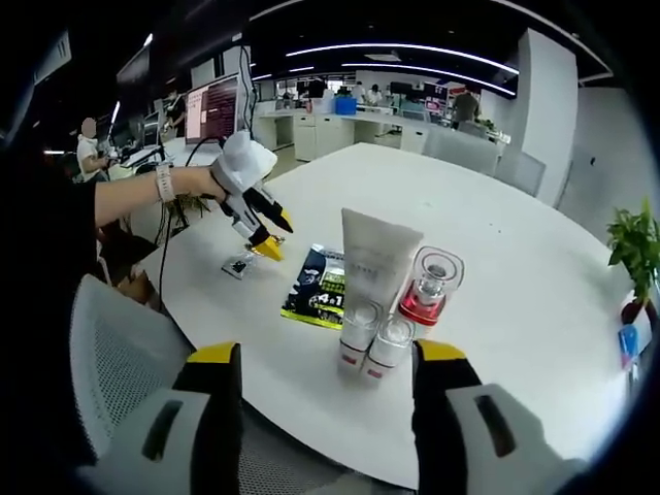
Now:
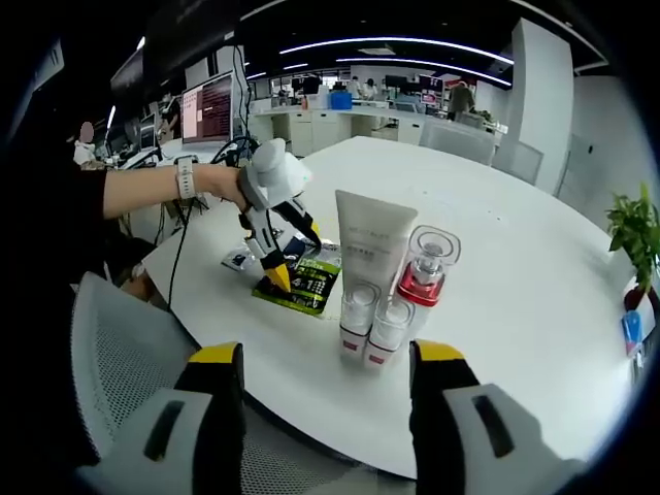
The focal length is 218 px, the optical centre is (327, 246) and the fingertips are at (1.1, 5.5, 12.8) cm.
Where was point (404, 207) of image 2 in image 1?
[410, 229]
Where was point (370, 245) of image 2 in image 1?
[374, 265]
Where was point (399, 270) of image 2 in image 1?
[401, 290]
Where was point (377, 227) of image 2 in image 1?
[382, 247]
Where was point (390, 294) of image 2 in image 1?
[391, 312]
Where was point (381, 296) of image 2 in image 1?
[382, 314]
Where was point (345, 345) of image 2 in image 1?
[344, 359]
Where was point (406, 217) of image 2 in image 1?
[412, 238]
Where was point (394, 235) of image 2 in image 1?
[398, 256]
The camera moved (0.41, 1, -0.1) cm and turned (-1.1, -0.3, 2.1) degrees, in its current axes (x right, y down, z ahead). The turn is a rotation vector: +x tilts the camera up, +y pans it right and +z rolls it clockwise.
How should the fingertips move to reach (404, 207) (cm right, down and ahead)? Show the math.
Match in image 1: (410, 229)
Lens distortion: small
Without the rotation = (410, 229) rotated by (1.1, 0.3, -2.1) degrees = (411, 222)
Shift in y = 222 - 207 = 15 px
Pixels from centre = 222 - 246 = -24 px
Depth = (focal length × move down - pixels from centre × move ahead) / shift = (218 × 1 - (-24) × (-0.1)) / 15 = (218 - 2.4) / 15 = 215.6 / 15 = 14.4 cm
Right of the camera ≈ 5.4 cm
Down from the camera ≈ -2.7 cm
From the fingertips = (right, down, depth) - fingertips = (5.4, -2.7, 14.4) - (1.1, 5.5, 12.8) = (4.3, -8.2, 1.6) cm
Is that point where the fingertips would close? no
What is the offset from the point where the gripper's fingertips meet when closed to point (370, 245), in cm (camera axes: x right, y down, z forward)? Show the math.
Match in image 1: (374, 265)
Lens distortion: small
Without the rotation = (374, 265) rotated by (1.1, 0.3, -2.1) degrees = (376, 259)
Shift in y = 259 - 245 = 14 px
Pixels from centre = 259 - 246 = 13 px
Depth = (focal length × move down - pixels from centre × move ahead) / shift = (218 × 1 - 13 × (-0.1)) / 14 = (218 - (-1.3)) / 14 = 219.3 / 14 = 15.7 cm
Right of the camera = (x - centre x) × depth / focal length = (370 - 327) × 15.7 / 218 = 3.1 cm
Down from the camera = (y - centre y) × depth / focal length = (245 - 246) × 15.7 / 218 = -0.1 cm
From the fingertips = (right, down, depth) - fingertips = (3.1, -0.1, 15.7) - (1.1, 5.5, 12.8) = (2.0, -5.6, 2.9) cm
Is that point where the fingertips would close? no
